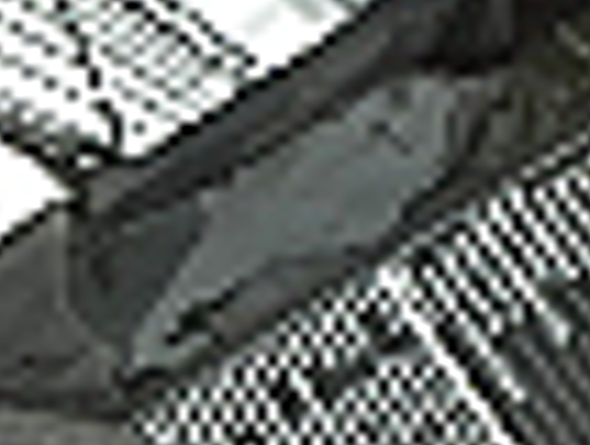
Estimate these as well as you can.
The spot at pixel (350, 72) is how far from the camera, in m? 0.231 m
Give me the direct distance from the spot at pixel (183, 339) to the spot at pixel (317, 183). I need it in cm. 4.4 cm
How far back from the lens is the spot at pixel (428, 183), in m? 0.212 m
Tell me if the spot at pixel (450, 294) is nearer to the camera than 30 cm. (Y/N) Y
